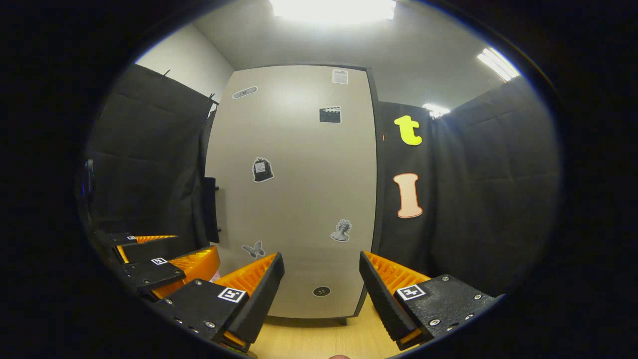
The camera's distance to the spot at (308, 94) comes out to 301 mm.
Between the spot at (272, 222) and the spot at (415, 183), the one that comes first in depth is the spot at (272, 222).
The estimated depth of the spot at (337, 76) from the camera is 309 mm.
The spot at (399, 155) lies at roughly 936 mm from the camera.
